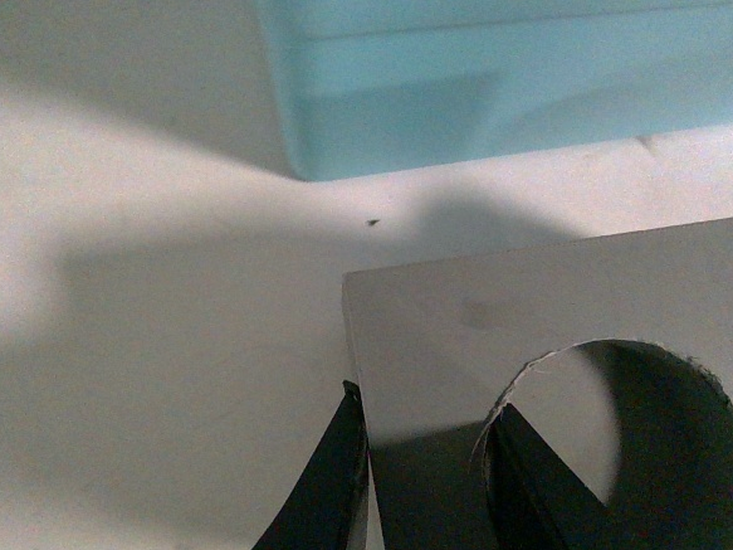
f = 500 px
- camera distance the spot at pixel 622,48 minus the spot at pixel 333,524: 2.8 inches.
- camera distance the spot at pixel 379,136 minus the spot at pixel 594,477: 2.3 inches.
- camera distance the spot at pixel 182,319 minus the cube at 534,306: 3.3 inches.
- camera distance the spot at pixel 185,419 minus the spot at pixel 392,368: 3.1 inches.
- range the cube at 534,306 to the spot at pixel 392,368: 1.1 inches.
- distance the spot at pixel 185,419 to the spot at pixel 333,524: 4.6 inches.
- direct distance the spot at pixel 594,477–the spot at pixel 622,48: 4.4 inches.
- measured distance the spot at pixel 182,319 to the spot at pixel 379,136: 3.6 inches.
